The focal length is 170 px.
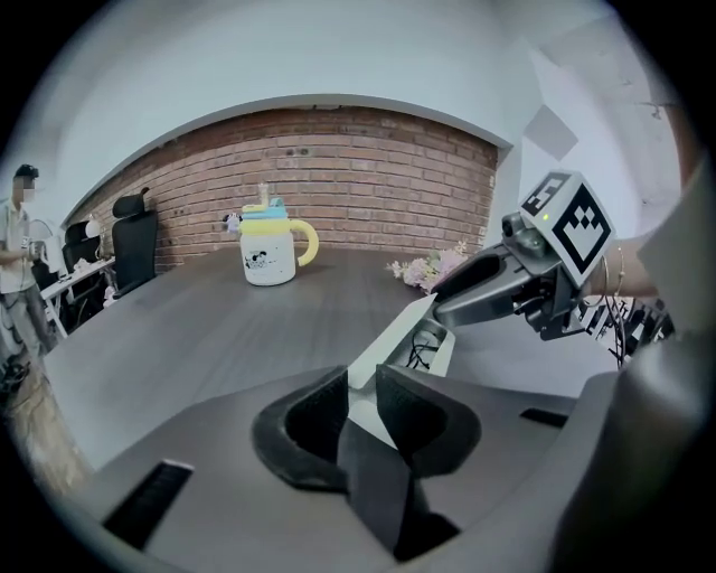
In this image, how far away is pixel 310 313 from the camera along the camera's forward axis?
263 millimetres

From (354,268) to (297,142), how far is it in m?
0.700

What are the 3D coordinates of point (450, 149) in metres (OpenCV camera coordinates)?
(0.478, -0.711, 0.676)

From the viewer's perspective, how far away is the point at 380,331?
23.5cm

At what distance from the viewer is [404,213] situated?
31.67 inches

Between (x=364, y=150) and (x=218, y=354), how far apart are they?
90.4 centimetres

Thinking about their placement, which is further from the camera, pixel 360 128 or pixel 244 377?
pixel 360 128

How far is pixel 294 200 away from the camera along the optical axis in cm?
74.4

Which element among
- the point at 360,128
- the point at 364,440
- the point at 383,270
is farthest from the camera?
the point at 360,128

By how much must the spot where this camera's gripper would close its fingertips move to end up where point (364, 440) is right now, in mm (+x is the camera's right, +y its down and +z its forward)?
(-4, 66, -7)

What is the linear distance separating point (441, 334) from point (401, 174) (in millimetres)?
810

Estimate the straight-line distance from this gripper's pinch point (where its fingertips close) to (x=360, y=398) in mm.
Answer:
60

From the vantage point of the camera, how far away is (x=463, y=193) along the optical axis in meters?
0.772

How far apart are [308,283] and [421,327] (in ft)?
0.859

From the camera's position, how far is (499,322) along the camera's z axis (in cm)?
26.0

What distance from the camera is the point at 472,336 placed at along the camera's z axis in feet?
0.745

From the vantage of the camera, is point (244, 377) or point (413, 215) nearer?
point (244, 377)

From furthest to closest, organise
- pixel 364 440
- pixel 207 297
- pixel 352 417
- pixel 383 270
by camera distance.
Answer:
pixel 383 270 → pixel 207 297 → pixel 352 417 → pixel 364 440

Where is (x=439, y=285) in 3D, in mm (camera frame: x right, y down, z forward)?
(102, 1, 203)

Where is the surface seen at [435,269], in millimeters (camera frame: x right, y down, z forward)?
(157, -33, 326)

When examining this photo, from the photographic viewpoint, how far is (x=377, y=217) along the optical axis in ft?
2.645

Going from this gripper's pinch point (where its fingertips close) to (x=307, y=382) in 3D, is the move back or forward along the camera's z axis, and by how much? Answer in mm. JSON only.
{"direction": "back", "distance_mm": 31}

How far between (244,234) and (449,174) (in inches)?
37.72

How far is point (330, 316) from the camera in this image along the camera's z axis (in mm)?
263

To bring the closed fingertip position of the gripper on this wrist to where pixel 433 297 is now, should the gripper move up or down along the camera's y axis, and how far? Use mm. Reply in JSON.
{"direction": "up", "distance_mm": 39}

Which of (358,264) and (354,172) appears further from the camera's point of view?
(354,172)

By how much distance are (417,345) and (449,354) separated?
0.129 ft
